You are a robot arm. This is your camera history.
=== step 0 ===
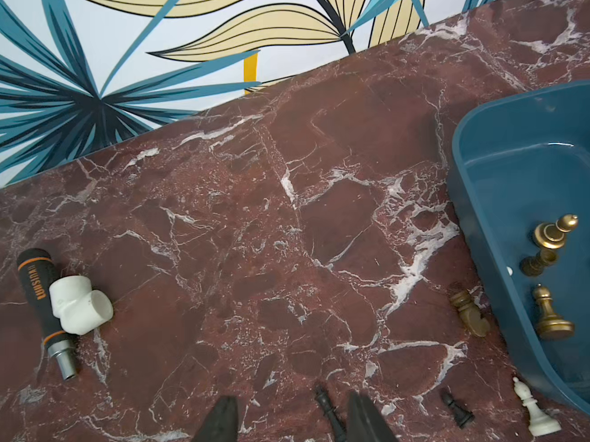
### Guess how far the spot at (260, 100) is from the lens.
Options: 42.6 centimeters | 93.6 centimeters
42.6 centimeters

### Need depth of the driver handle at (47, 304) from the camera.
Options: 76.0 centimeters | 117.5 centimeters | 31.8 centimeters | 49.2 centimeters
31.8 centimeters

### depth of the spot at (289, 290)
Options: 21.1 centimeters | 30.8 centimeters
30.8 centimeters

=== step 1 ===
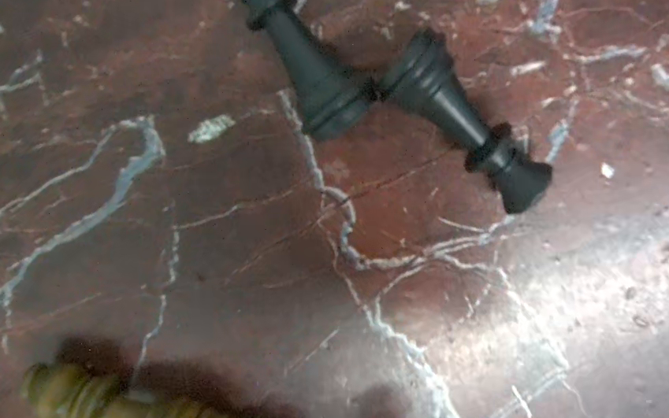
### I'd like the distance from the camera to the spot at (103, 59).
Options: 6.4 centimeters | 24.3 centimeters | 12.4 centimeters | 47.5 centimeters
12.4 centimeters

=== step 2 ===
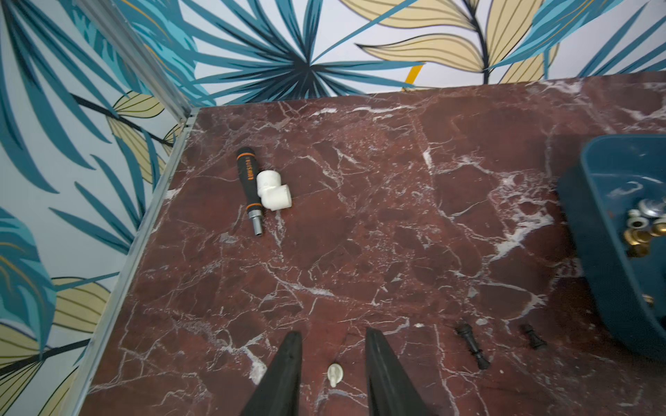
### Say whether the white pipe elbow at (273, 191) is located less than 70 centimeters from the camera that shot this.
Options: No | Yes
Yes

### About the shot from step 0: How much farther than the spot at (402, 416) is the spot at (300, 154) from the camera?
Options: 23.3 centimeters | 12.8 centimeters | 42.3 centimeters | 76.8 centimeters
12.8 centimeters

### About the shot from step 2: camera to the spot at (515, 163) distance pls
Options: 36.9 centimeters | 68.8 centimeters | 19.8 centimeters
36.9 centimeters

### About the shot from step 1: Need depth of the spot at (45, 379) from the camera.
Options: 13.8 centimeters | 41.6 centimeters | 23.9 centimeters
13.8 centimeters

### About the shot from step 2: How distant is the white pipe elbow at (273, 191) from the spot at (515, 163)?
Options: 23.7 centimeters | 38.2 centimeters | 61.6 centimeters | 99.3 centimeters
38.2 centimeters

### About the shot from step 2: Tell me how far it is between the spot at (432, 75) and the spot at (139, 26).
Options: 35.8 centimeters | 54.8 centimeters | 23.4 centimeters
54.8 centimeters

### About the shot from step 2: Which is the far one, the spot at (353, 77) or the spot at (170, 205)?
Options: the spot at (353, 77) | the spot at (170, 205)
the spot at (353, 77)

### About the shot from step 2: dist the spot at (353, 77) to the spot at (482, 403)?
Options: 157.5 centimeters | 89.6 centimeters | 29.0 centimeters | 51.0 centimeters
51.0 centimeters

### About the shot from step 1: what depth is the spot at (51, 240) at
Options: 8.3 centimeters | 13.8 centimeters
13.8 centimeters

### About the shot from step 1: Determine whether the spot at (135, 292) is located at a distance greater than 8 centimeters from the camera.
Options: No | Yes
Yes

